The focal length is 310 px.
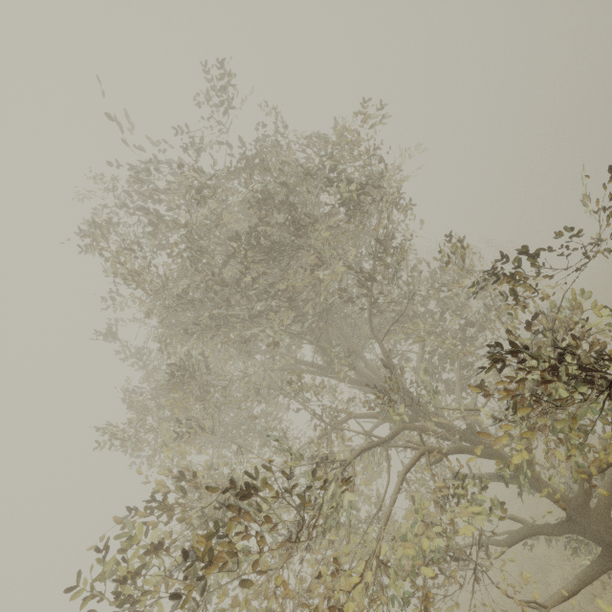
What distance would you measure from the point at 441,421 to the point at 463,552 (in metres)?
2.43

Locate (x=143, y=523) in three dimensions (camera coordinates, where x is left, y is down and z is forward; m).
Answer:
(2.01, 2.70, 3.79)

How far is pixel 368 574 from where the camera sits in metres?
3.45

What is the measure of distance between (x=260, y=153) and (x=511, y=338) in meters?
6.26

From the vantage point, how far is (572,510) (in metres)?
5.58

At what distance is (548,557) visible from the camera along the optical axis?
1186cm

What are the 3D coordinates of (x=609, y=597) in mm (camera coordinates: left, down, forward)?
(-8255, 7917, 8320)

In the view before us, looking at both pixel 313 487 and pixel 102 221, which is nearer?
pixel 313 487

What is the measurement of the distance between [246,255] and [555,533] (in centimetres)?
764

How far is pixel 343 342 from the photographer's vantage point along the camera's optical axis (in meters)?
8.65

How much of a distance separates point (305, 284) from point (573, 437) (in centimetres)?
454

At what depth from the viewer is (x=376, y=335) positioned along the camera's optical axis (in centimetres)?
693

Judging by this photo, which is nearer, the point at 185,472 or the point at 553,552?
the point at 185,472

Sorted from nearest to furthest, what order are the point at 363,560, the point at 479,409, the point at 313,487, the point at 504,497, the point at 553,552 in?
the point at 313,487
the point at 363,560
the point at 479,409
the point at 553,552
the point at 504,497

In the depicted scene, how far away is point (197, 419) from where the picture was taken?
512 cm

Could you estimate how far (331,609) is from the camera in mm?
3297

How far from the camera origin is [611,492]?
549 centimetres

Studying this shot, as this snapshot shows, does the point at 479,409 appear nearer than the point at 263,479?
No

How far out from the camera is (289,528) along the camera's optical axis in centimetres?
351

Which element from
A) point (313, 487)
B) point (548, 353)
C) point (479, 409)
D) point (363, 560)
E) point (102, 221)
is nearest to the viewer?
point (313, 487)

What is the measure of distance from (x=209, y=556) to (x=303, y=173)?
5.07m

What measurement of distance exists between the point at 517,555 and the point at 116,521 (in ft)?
56.1
